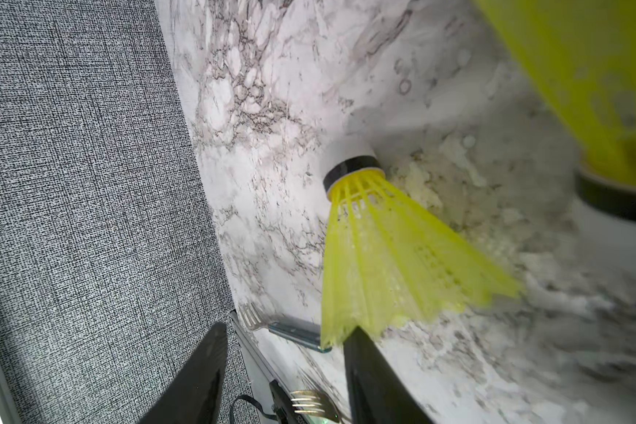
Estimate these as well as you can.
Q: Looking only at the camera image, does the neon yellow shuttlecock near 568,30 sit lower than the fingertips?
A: No.
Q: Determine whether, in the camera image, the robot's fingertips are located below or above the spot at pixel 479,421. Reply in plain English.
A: The robot's fingertips appear above the spot at pixel 479,421 in the camera image.
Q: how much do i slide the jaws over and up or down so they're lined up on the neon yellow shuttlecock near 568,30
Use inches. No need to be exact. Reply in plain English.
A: 3 inches right and 4 inches up should do it.
